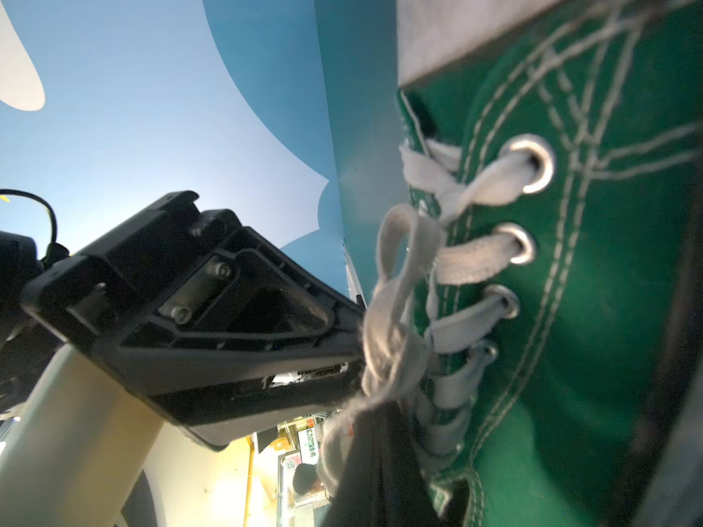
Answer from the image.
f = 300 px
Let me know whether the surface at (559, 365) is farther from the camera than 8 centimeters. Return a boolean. False
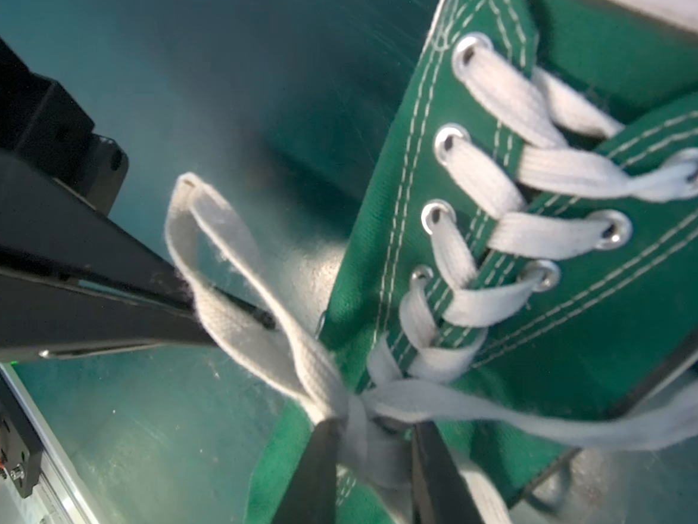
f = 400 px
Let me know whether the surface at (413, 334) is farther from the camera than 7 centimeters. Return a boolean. True
